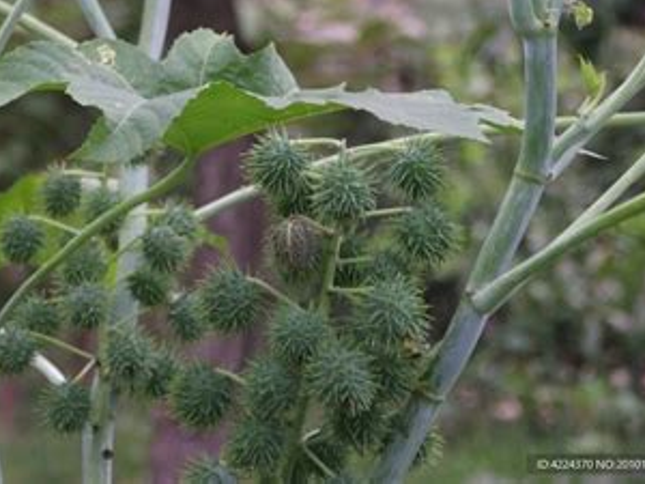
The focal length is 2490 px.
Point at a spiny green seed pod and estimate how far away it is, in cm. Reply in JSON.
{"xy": [340, 379], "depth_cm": 86.9}
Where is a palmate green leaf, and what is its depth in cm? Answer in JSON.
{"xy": [196, 95], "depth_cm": 83.3}
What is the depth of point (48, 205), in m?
1.016
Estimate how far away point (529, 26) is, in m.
0.871
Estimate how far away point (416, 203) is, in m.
0.913
